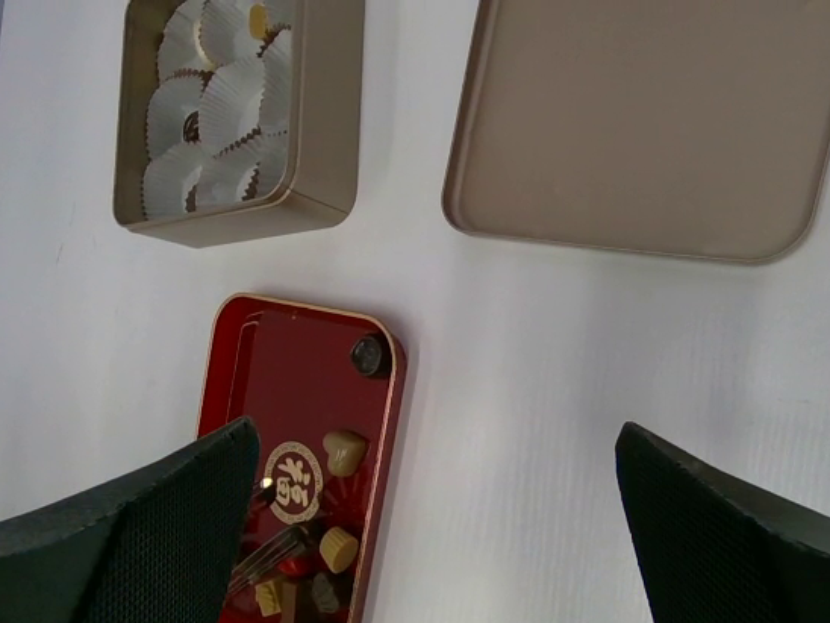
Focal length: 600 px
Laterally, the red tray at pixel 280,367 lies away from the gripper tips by 11.3cm left.
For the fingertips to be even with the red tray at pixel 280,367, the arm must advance 17.9cm.
